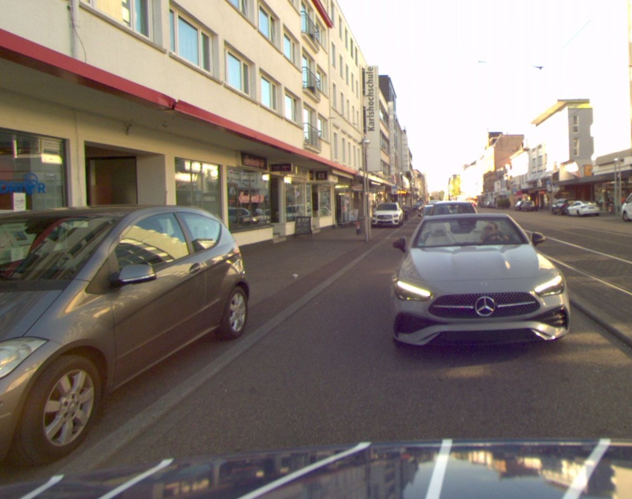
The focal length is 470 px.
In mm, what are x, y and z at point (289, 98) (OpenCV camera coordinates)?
(-970, -7177, 22747)

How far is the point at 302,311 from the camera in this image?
7912 mm

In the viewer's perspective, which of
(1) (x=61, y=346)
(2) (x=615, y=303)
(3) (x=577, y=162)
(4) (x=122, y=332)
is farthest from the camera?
(3) (x=577, y=162)

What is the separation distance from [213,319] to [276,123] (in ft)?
51.8

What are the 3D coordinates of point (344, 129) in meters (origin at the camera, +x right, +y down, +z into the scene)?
(2.28, -8.50, 33.33)

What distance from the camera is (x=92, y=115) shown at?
9.56 meters

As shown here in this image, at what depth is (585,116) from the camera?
161 feet

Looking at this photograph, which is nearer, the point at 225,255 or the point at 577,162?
the point at 225,255

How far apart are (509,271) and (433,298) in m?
1.02

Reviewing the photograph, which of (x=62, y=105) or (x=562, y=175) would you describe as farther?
(x=562, y=175)

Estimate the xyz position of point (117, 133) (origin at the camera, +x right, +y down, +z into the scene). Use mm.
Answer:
(-3793, -2430, 10916)

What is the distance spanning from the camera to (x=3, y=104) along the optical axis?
27.9 ft

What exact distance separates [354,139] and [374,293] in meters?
30.4

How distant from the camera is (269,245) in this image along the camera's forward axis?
19259 mm

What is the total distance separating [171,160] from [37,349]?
9.86 meters

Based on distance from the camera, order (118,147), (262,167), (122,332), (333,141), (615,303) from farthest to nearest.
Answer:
(333,141), (262,167), (118,147), (615,303), (122,332)

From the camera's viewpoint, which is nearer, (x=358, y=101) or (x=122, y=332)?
(x=122, y=332)

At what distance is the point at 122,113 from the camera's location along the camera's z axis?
30.7 ft

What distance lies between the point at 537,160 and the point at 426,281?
238 ft

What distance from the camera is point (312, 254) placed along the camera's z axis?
1627cm

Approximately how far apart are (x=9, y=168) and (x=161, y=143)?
3.95 meters

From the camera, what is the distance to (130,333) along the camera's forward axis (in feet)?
13.7

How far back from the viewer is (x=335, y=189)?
30212 mm
